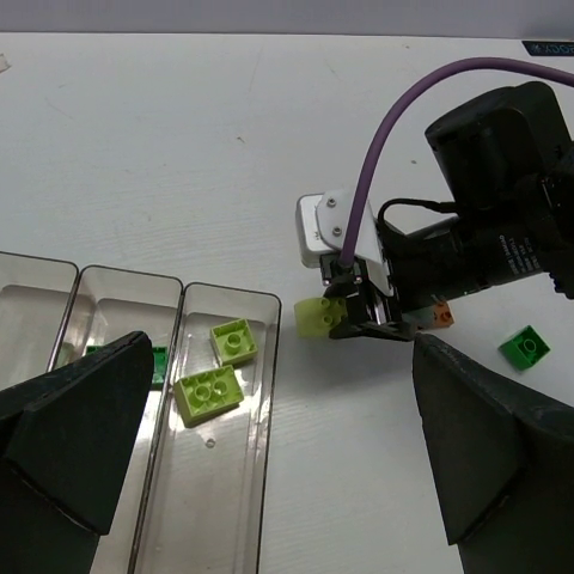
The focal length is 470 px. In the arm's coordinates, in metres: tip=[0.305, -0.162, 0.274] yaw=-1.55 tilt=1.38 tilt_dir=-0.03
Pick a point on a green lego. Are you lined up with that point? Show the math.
Green lego: at (208, 394)
Going straight down, the gripper lands at: (215, 460)
Error right in the picture ≈ -0.011 m
Error up in the picture ≈ 0.047 m
Picture right, in the arm's axes = (cos(yaw), sin(yaw)) = (cos(-1.55), sin(-1.55)) = (0.021, -1.000)
Picture up, in the arm's axes = (-sin(yaw), cos(yaw)) = (1.000, 0.021)
Move = error right × picture right + error up × picture up = -0.011 × (0.021, -1.000) + 0.047 × (1.000, 0.021) = (0.047, 0.012) m
Goal = tip + move = (0.305, -0.162) + (0.047, 0.012) = (0.352, -0.150) m
Distance to move = √(0.047² + 0.012²) = 0.049 m
Lined up (within 0.02 m)? 0.049 ≥ 0.02, so no
